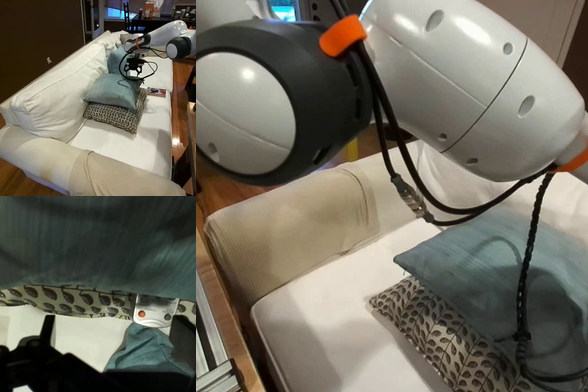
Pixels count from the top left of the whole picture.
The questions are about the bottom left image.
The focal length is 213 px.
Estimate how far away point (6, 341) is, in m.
0.38
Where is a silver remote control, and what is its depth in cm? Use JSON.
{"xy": [154, 313], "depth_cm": 22.4}
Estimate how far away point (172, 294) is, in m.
0.15
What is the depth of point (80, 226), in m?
0.11
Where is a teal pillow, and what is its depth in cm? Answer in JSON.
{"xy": [102, 250], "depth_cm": 11.8}
